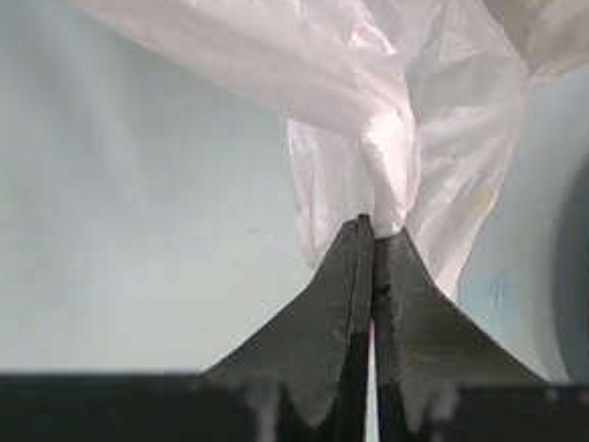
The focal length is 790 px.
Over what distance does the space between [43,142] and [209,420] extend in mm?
300

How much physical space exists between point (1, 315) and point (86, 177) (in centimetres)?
6.0

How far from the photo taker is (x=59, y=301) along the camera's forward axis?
32.0 centimetres

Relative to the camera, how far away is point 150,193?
33.5 cm

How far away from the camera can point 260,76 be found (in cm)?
14.1

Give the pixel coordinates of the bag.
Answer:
(405, 47)

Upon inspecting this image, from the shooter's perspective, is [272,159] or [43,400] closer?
[43,400]

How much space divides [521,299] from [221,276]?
0.533ft

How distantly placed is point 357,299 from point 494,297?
12.36 inches

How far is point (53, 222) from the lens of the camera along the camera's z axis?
319 mm

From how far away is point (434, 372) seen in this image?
0.08 meters

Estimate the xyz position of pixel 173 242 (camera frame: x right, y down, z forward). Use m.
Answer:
(-0.050, 0.008, 0.338)

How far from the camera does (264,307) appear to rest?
0.35 metres

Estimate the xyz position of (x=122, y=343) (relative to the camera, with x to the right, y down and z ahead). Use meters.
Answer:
(-0.068, 0.047, 0.330)

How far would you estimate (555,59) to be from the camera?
1.215 feet

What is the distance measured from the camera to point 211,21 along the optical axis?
137 mm

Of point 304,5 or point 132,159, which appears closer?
point 304,5

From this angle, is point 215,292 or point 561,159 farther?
point 561,159
